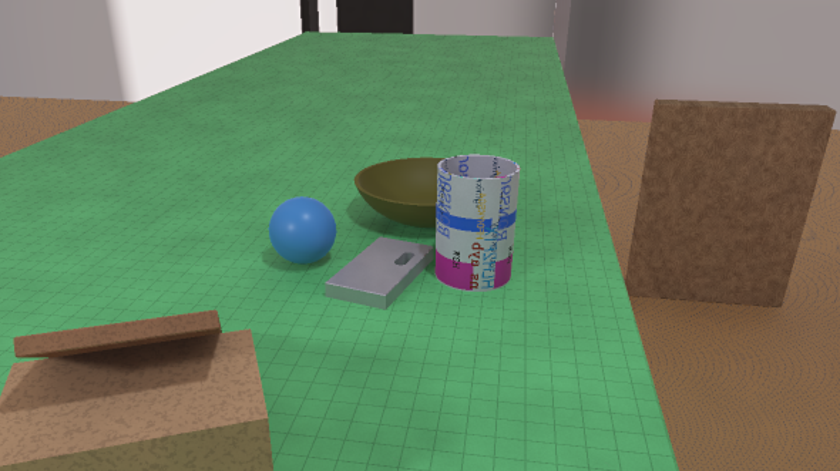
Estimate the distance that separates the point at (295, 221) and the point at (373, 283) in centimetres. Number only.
6.6
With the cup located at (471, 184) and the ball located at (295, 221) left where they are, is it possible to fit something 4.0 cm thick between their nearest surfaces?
yes
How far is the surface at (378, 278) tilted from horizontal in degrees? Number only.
0
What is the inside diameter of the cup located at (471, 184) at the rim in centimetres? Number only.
4.5
